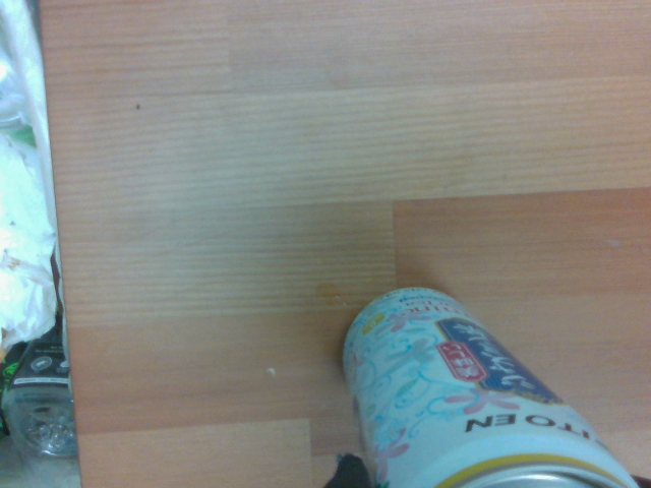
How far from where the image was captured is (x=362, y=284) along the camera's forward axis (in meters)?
0.25

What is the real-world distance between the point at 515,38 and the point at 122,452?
228 mm

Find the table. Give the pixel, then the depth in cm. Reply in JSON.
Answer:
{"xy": [255, 182], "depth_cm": 24.5}

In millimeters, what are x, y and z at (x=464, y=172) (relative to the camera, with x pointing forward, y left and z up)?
(248, -55, 26)

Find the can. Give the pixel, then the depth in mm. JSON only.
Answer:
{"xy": [458, 395], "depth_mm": 139}

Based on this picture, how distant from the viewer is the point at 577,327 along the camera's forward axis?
25.6 cm

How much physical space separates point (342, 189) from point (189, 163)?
2.40 inches

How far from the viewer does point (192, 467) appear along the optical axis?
253mm

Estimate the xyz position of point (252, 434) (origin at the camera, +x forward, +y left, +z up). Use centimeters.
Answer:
(25.3, 3.0, -8.1)

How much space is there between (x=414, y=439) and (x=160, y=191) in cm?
15.3

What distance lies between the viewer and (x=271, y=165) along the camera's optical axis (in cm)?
24.5

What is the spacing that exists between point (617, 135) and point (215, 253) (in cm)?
16.8

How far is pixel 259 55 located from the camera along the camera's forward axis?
24.1cm

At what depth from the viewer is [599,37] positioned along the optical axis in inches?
9.71

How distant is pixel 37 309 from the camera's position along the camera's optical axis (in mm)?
407

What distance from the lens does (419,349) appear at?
0.17 m
